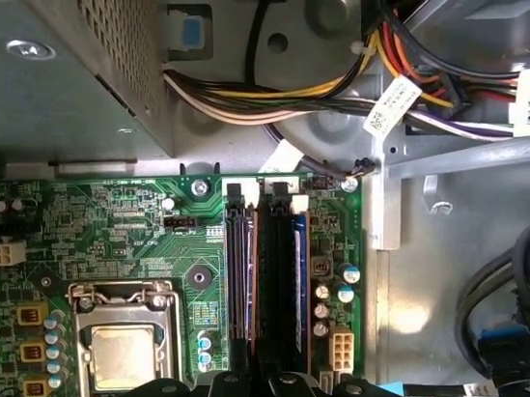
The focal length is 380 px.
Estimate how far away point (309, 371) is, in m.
0.18
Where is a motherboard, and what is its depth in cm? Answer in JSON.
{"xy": [63, 294], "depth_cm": 18.6}
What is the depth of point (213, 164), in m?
0.19
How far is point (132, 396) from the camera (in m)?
0.10
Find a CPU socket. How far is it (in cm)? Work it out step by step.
Pixel: (127, 319)
Edges: (77, 347), (179, 336)
Size in the image = √((179 - 77)² + (347 - 336)²) = 103 px
True size ≈ 4.9 cm
Depth = focal length × true size / size in the image = 380 × 4.9 / 103 = 18.1 cm
